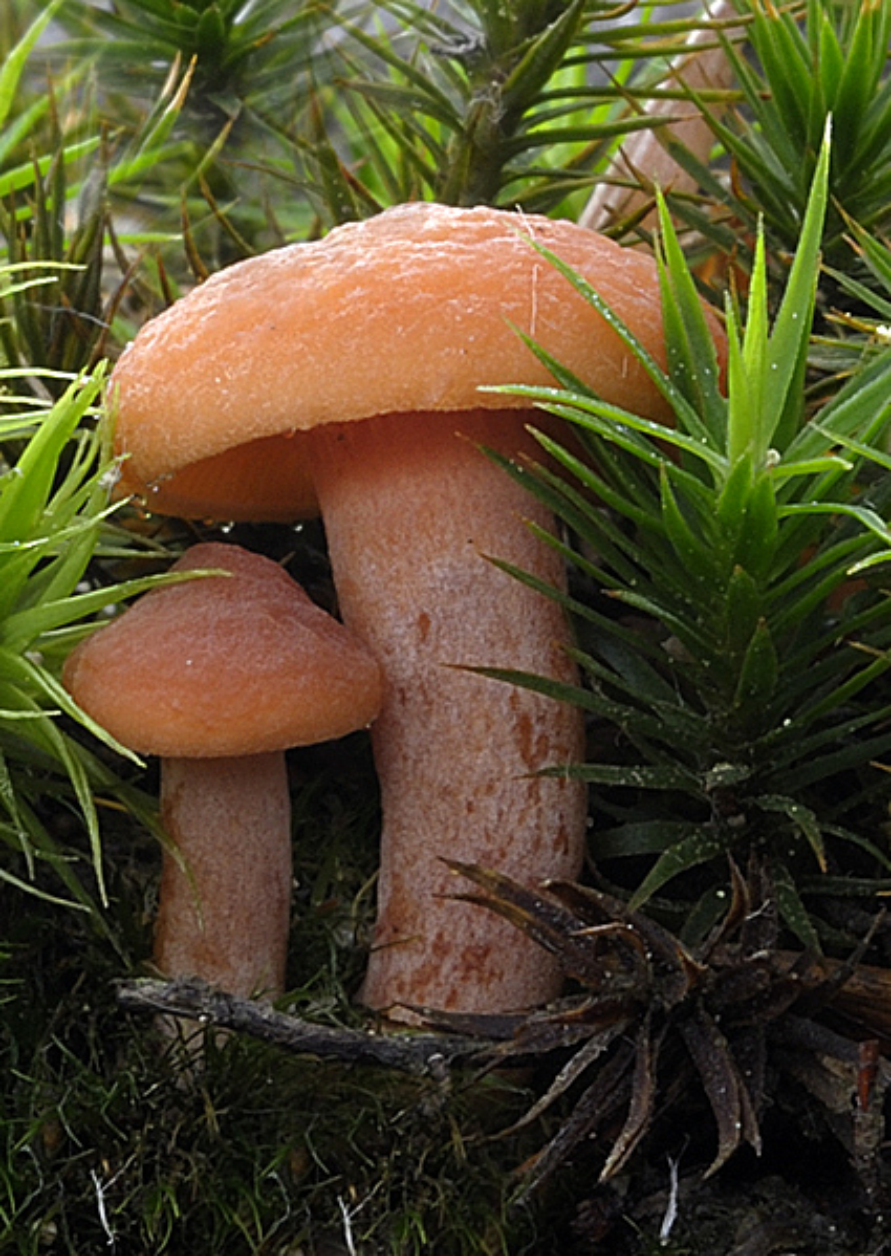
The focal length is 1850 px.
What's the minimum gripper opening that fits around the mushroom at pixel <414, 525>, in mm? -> 24 mm
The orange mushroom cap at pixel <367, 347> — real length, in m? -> 0.024 m
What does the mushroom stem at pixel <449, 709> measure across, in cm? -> 0.9 cm
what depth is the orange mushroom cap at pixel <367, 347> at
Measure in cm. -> 7.6 cm
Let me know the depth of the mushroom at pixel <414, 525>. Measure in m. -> 0.087 m
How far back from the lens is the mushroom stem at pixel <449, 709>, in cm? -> 8.7 cm
